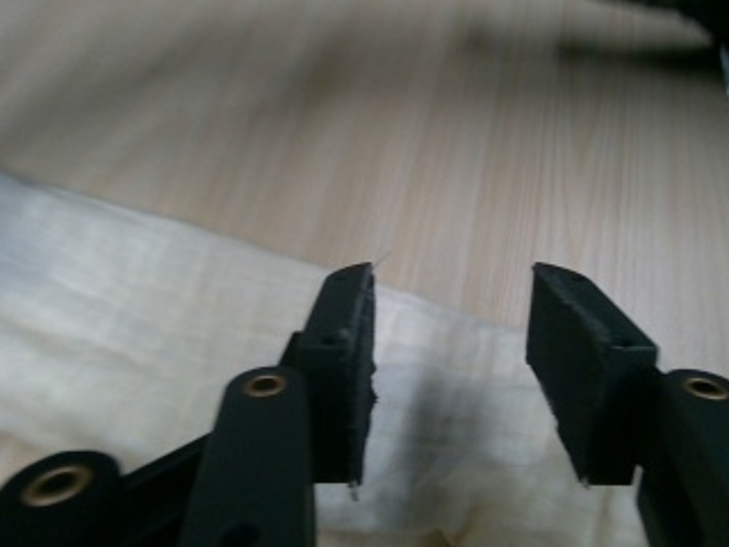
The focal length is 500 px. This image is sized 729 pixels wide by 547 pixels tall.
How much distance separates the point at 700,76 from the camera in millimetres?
228

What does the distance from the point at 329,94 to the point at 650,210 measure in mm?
146

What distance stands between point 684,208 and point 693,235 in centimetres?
1.3

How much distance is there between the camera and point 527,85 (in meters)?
0.226

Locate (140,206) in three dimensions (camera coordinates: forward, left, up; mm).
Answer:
(195, 84, 25)

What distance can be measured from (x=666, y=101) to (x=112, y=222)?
0.801 feet

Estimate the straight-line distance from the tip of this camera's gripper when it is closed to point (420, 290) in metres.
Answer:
0.061

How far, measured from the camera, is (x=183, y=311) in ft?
0.565

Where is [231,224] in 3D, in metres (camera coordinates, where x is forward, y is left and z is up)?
(0.190, 0.049, 0.018)

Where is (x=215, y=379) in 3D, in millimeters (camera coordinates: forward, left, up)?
(160, 46, -33)

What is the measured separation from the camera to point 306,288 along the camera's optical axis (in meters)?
0.175

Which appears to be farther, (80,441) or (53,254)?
(53,254)

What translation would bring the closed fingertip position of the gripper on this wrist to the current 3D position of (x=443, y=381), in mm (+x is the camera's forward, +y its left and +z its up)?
(45, -5, -27)

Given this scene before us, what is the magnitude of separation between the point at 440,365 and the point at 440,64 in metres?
0.150

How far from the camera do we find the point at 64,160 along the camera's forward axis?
0.681ft

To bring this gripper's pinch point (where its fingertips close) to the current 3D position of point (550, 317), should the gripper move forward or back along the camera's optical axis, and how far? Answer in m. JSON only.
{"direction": "back", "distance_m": 0.021}

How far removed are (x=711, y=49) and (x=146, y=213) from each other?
0.280 metres

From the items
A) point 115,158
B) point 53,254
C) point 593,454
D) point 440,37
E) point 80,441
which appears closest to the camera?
point 593,454

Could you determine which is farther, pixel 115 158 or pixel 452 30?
pixel 452 30

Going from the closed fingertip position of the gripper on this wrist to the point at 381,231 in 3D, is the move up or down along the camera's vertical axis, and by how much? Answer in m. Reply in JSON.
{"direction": "up", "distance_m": 0.023}

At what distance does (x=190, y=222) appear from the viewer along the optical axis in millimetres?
190

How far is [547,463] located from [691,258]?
99 mm

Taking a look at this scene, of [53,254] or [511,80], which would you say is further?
[511,80]

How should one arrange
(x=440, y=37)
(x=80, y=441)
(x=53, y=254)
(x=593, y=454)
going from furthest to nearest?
1. (x=440, y=37)
2. (x=53, y=254)
3. (x=80, y=441)
4. (x=593, y=454)

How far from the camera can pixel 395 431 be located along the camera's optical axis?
0.150m

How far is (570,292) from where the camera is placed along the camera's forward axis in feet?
0.286

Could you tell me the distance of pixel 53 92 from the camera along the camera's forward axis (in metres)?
0.228
